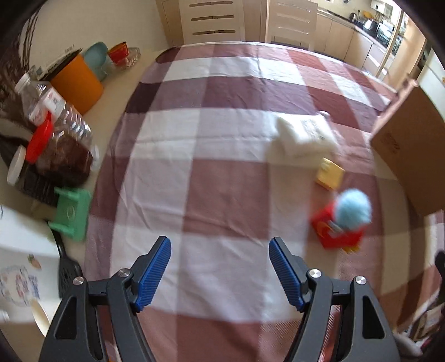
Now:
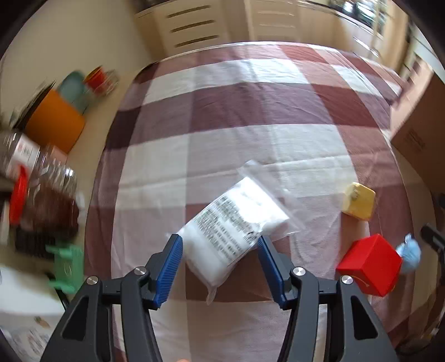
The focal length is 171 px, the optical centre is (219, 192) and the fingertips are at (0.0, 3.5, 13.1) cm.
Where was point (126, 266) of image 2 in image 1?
[133, 204]
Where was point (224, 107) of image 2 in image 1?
[231, 92]
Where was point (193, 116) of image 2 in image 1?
[206, 96]
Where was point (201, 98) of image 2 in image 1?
[214, 83]
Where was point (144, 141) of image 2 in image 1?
[162, 109]
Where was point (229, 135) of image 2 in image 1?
[232, 114]
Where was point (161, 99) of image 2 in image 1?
[179, 79]
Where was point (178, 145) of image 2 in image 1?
[191, 115]
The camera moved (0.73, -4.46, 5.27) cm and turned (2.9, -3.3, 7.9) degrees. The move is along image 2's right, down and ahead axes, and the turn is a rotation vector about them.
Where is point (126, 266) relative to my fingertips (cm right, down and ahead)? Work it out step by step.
Match in image 1: (133, 204)
Lens distortion: too large to triangulate
Depth by eye ≈ 17.1 cm
Right of the camera ≈ -11.3 cm
Down from the camera ≈ 8.9 cm
Offset = (right, down, depth) − fingertips = (-11.3, 8.9, 17.1) − (0.0, 3.5, 13.1) = (-11.3, 5.4, 4.0) cm
Would the fingertips close on that exact spot? no
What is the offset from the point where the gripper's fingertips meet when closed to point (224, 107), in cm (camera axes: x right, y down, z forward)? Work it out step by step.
Match in image 1: (231, 92)
Lens distortion: too large to triangulate
Depth by eye ≈ 23.0 cm
Right of the camera ≈ 0.7 cm
Down from the camera ≈ -12.6 cm
Offset = (right, down, depth) − fingertips = (0.7, -12.6, 23.0) − (0.0, 3.5, 13.1) = (0.7, -16.1, 9.9) cm
Would the fingertips close on that exact spot? no
